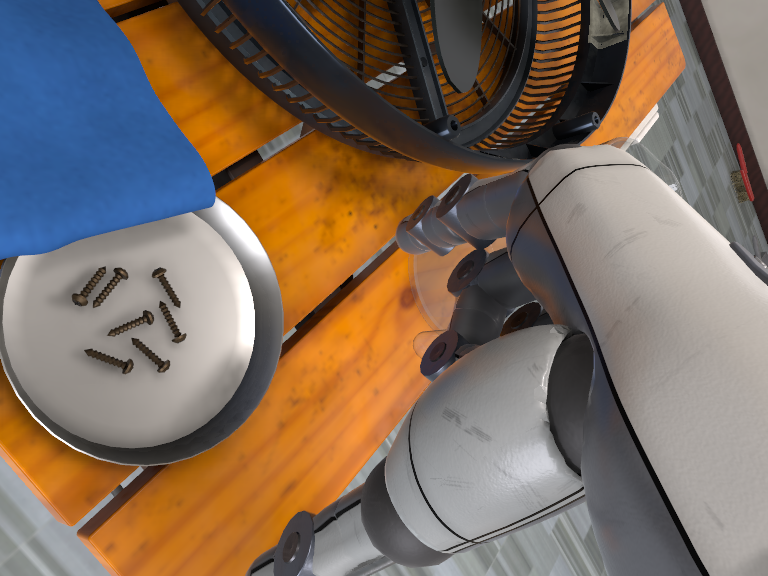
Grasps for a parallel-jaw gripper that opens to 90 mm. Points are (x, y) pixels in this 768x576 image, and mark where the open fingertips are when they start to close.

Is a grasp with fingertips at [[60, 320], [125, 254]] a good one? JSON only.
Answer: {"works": true}

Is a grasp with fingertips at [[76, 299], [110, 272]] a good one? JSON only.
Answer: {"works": false, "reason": "too_narrow"}

